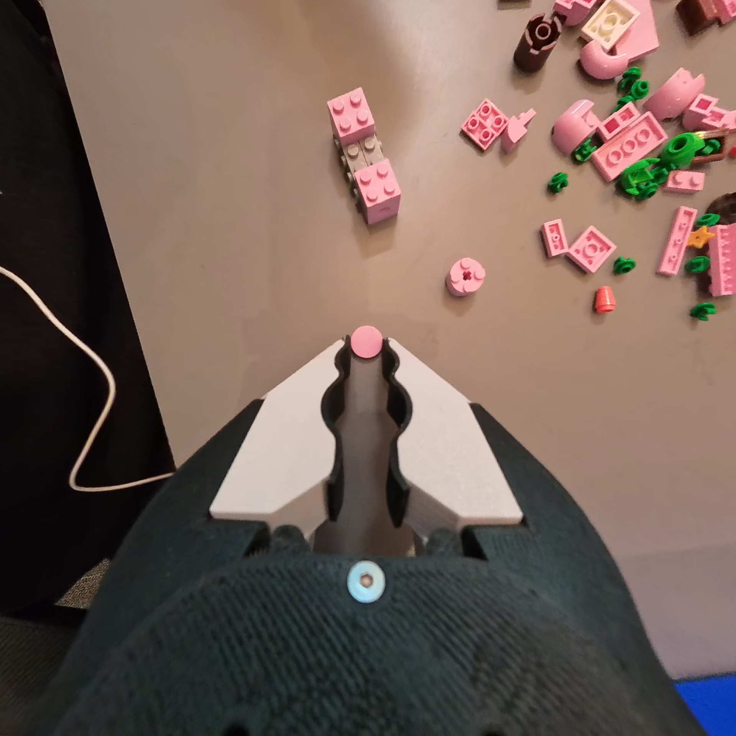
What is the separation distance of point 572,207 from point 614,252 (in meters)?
0.031

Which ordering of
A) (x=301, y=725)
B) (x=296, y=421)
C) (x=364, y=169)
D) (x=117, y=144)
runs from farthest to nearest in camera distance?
(x=117, y=144), (x=364, y=169), (x=296, y=421), (x=301, y=725)

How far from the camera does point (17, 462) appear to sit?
0.142 meters

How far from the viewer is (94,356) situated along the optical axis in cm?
15.7

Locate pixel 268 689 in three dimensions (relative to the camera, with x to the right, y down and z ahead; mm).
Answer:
(-13, 41, 40)

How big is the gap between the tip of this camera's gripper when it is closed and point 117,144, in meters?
0.160

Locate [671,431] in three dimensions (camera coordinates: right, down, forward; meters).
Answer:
(0.152, 0.032, 0.155)

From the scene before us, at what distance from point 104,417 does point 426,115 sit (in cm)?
22.5

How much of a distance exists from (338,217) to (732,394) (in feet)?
0.706

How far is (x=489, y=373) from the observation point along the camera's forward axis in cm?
15.7

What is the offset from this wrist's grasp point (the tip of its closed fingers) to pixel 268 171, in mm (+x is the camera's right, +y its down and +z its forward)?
(-50, -84, 2)

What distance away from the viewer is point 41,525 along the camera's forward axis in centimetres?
15.9

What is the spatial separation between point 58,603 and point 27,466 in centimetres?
18.6

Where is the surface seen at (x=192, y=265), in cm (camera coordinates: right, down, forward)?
(-9.0, -5.2, 15.7)

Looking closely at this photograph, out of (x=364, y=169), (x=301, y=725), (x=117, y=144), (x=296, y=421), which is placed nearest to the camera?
(x=301, y=725)

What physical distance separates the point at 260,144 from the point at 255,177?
0.016 meters

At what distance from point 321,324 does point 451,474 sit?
0.350 ft

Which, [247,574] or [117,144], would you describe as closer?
[247,574]

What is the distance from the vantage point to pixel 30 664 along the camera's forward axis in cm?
22.4

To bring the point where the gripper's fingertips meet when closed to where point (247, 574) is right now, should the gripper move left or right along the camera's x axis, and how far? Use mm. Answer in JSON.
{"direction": "left", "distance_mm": 20}

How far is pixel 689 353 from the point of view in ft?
0.503

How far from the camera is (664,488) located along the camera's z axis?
0.156m

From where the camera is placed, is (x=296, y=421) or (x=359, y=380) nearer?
(x=296, y=421)

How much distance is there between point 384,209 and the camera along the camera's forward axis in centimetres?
14.4

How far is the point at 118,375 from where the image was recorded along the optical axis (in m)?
0.163

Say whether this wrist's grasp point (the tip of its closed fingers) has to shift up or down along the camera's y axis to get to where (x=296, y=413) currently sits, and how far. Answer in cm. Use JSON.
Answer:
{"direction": "down", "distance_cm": 2.7}

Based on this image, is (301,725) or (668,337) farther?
(668,337)
